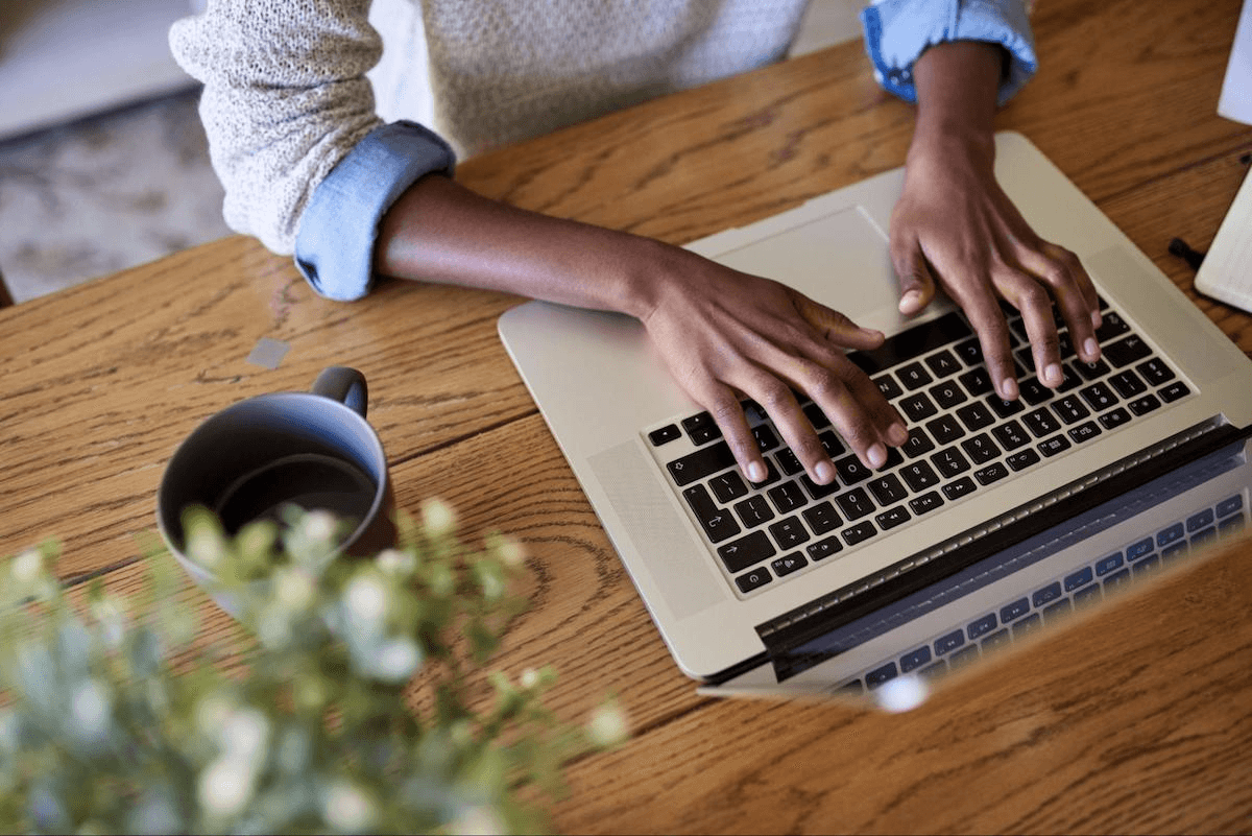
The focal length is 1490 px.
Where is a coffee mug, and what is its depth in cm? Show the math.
Pixel: (284, 466)
Edge pixels: (159, 488), (382, 448)
Size in the image = √((382 − 159)² + (488 − 448)²) = 227 px
Physical size ≈ 10.8 cm
Distance from the camera = focal length × physical size ÷ size in the image = 1490 × 10.8 ÷ 227 = 70.9 cm
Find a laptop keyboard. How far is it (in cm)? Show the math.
Pixel: (921, 464)
Edge pixels: (693, 517), (1162, 359)
Size in the image = √((1162 − 693)² + (517 − 359)²) = 495 px
Physical size ≈ 25.9 cm
Distance from the camera = focal length × physical size ÷ size in the image = 1490 × 25.9 ÷ 495 = 78.0 cm
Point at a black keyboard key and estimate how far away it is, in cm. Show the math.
Pixel: (912, 343)
Edge pixels: (857, 364), (964, 323)
Size in the image = √((964 − 857)² + (364 − 323)²) = 115 px
Physical size ≈ 6.4 cm
Distance from the camera = focal length × physical size ÷ size in the image = 1490 × 6.4 ÷ 115 = 82.9 cm
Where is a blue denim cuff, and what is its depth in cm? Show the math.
Pixel: (362, 206)
Edge pixels: (309, 283), (418, 125)
Size in the image = √((418 − 309)² + (283 − 125)²) = 192 px
Physical size ≈ 10.9 cm
Distance from the camera = focal length × physical size ÷ size in the image = 1490 × 10.9 ÷ 192 = 84.6 cm
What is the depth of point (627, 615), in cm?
73.6
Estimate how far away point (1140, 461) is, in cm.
77.2
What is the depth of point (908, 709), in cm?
70.8
